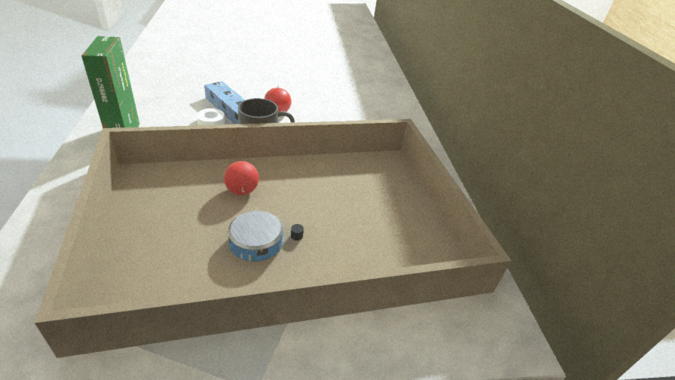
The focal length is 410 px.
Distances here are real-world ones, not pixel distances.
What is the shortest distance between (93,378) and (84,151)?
1.582 feet

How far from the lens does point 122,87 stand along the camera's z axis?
2.586 feet

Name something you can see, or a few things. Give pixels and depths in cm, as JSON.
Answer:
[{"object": "cap", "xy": [297, 231], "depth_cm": 67.0}, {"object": "can", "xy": [255, 236], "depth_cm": 63.0}, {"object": "box", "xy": [111, 83], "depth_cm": 74.0}]

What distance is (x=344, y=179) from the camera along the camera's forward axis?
2.690ft

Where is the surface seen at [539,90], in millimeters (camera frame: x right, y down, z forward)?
(335, -166, 687)

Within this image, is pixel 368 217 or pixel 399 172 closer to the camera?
pixel 368 217

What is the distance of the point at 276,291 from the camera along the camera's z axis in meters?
0.513

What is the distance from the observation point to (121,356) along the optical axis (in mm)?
506

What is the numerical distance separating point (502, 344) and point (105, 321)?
0.510 metres

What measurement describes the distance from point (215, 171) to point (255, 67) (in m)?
0.498

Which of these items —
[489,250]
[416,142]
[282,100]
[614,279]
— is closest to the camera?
[614,279]

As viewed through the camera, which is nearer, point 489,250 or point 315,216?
point 489,250

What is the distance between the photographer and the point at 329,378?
51.1cm

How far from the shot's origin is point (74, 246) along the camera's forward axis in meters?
0.540

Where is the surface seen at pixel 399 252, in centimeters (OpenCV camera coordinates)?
(10.3, 10.4, 68.2)

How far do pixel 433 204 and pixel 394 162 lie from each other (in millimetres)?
143

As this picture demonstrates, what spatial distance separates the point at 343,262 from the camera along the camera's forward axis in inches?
25.72

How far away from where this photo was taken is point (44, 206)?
0.682 meters
